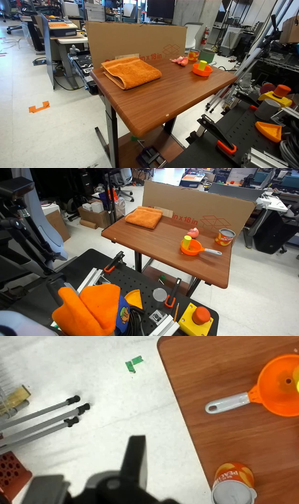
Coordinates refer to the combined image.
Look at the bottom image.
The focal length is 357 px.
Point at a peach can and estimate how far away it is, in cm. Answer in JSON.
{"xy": [234, 494], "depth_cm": 56.2}
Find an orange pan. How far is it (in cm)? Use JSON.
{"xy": [277, 400], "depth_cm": 53.7}
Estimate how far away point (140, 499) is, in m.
0.106
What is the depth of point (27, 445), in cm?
163.5
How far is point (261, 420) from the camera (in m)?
0.565
